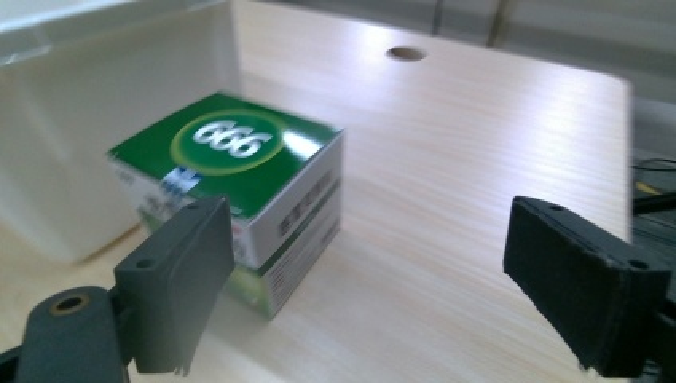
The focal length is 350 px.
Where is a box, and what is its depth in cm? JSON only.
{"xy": [239, 181], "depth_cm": 14.6}
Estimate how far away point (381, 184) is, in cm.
26.3
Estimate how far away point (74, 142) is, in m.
0.167
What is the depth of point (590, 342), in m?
0.069
